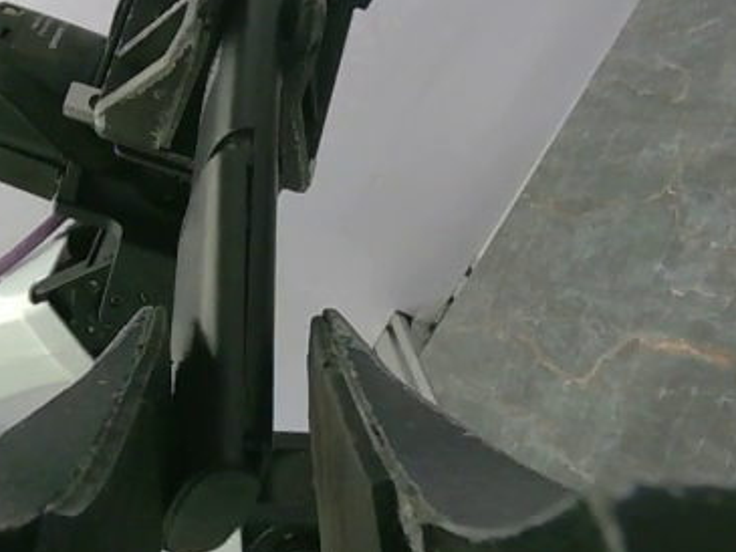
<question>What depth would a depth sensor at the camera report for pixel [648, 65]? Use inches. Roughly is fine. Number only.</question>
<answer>24</answer>
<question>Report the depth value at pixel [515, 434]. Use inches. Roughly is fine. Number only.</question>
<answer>22</answer>
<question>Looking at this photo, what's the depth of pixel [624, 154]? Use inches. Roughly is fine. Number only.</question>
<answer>23</answer>
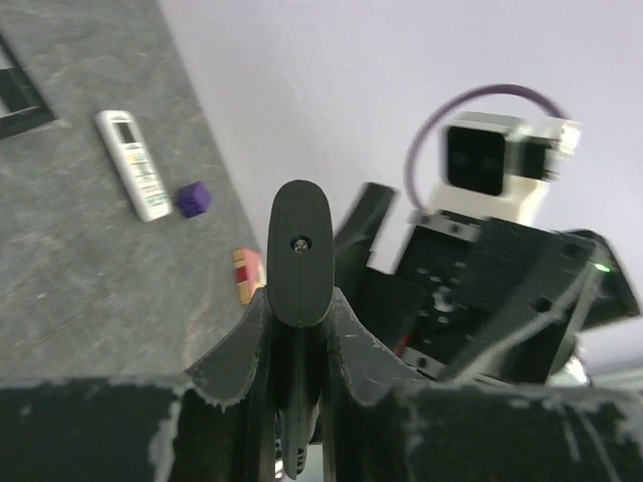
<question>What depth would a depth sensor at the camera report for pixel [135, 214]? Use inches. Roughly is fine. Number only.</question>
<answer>20</answer>
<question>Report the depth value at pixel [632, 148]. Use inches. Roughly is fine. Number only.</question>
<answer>27</answer>
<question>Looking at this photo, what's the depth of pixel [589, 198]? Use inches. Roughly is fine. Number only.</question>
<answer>29</answer>
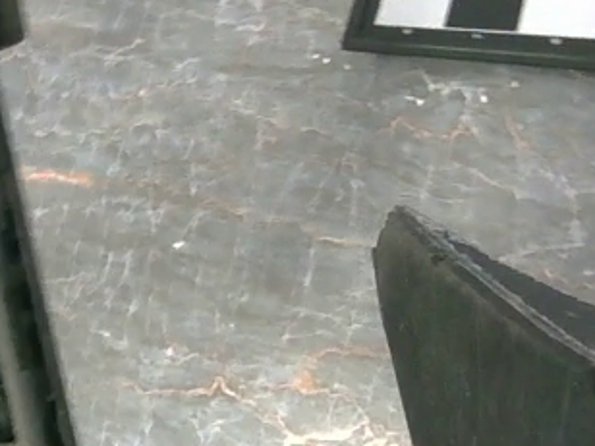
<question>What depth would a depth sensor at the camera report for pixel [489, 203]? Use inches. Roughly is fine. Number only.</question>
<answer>16</answer>
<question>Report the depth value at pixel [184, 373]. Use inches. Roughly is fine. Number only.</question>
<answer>18</answer>
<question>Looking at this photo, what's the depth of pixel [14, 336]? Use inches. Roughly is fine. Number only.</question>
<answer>6</answer>
